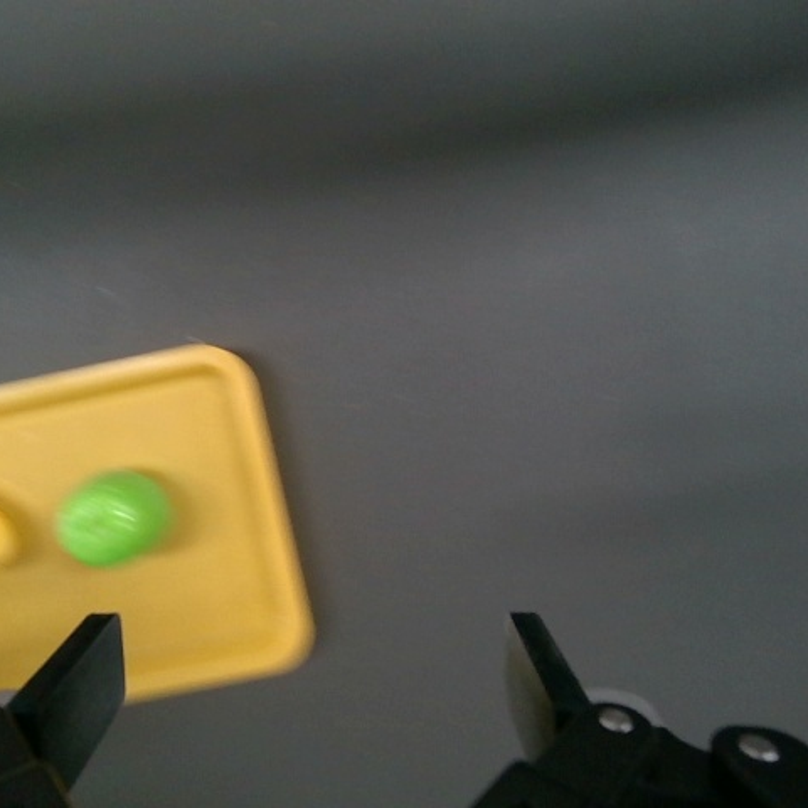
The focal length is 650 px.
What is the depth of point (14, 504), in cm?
53.0
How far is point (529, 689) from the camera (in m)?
0.127
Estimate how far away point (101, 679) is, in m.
0.139
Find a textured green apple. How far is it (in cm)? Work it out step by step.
Pixel: (116, 517)
Opposite edges: (61, 543), (163, 492)
Size in pixels = √((163 - 61)² + (543 - 492)²) = 114 px
Actual size ≈ 8.4 cm
Distance from the camera = focal length × actual size / size in pixels = 650 × 8.4 / 114 = 47.9 cm
